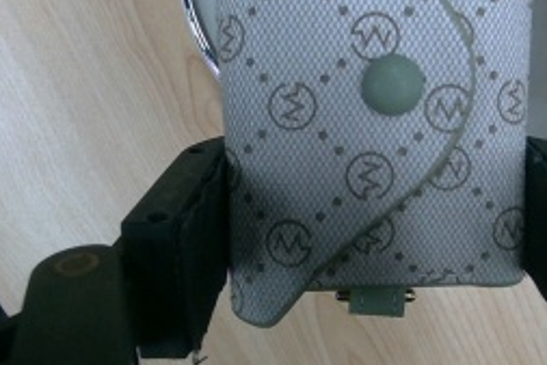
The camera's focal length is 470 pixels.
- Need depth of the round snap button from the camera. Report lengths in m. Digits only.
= 0.080
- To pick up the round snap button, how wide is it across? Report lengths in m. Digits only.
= 0.010
